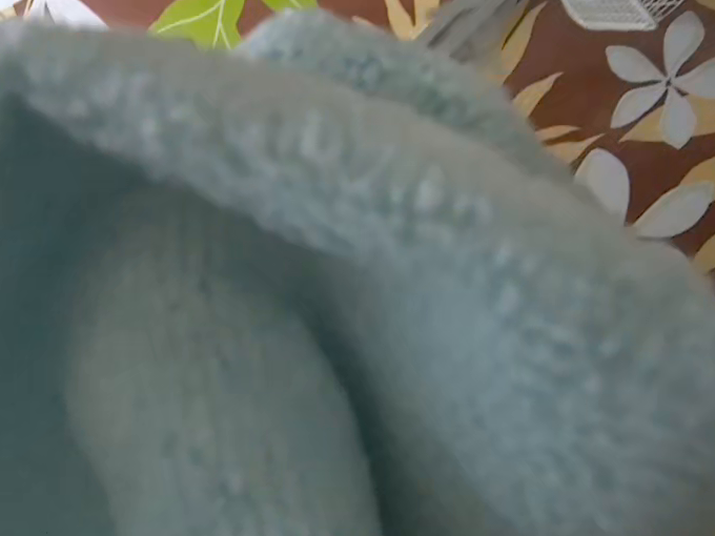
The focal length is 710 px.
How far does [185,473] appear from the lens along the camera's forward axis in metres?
0.061

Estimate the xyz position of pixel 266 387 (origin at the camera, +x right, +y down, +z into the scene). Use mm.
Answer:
(-8, 10, 63)

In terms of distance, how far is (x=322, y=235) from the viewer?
6.1 cm

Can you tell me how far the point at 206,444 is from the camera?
0.061 meters

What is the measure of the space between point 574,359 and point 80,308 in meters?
0.043

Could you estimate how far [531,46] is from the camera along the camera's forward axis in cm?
62.8

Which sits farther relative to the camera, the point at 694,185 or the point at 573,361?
the point at 694,185

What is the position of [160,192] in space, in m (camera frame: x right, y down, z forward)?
(-0.018, -0.006, 0.062)

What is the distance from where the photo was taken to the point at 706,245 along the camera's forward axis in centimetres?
64.5

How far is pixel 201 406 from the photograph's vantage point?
6.1 cm

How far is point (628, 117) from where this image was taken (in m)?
0.632

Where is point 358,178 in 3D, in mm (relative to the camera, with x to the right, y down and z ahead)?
(0, -7, 58)

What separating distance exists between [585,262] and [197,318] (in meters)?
0.033

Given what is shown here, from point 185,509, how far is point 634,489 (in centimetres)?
3.8

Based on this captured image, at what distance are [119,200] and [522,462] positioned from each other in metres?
0.042

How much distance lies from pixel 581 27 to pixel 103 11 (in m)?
0.431

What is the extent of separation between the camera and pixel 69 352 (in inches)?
2.52

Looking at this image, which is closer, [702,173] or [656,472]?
[656,472]

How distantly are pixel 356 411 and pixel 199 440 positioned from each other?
16mm

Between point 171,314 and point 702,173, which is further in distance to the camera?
point 702,173

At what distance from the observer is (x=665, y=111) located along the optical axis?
2.065 feet
